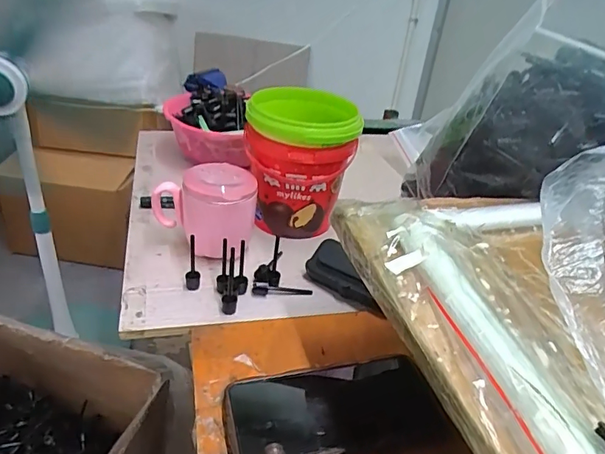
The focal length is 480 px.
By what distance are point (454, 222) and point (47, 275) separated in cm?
114.9

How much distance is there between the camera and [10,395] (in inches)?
35.76

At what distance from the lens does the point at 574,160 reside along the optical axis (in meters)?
0.284

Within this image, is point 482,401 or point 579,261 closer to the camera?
point 482,401

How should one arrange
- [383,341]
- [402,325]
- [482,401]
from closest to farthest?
1. [482,401]
2. [402,325]
3. [383,341]

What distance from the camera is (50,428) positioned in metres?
0.857

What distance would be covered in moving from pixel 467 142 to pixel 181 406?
0.552 metres

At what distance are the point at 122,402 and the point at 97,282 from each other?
80.5cm

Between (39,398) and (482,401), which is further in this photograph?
(39,398)

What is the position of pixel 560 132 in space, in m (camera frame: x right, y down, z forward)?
(0.221, -0.081, 0.407)

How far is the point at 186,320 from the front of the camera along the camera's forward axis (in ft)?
1.505

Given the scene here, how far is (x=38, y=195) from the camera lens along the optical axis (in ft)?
3.384

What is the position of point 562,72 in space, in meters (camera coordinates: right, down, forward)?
(0.248, -0.147, 0.453)

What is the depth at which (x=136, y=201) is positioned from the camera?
2.048 feet

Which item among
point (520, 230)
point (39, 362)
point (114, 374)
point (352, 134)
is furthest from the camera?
point (39, 362)

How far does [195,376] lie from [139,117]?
84.1 centimetres

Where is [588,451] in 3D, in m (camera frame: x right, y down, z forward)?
(0.115, 0.091, 0.192)

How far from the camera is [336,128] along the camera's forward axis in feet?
1.676

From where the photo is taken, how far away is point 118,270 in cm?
158.4

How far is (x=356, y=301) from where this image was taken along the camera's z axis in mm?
492

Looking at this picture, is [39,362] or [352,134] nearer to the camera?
[352,134]

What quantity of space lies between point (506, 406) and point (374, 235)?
15.3cm

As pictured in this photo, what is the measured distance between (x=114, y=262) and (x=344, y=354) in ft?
4.331
